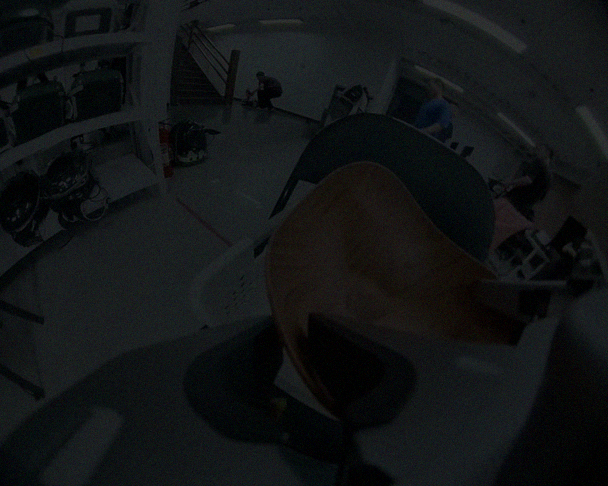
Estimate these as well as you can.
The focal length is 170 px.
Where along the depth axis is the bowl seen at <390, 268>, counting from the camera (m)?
0.207 meters
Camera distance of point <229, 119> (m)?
2.511 meters
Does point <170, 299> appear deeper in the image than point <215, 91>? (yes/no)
no
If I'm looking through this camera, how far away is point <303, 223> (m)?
0.165 meters
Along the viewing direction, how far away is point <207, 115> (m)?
2.369 meters
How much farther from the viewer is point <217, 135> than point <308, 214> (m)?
1.273 meters
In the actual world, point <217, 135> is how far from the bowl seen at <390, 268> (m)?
1.957 meters
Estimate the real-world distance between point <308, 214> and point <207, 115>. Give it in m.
3.620 meters
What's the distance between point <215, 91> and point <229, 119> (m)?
1.319 meters
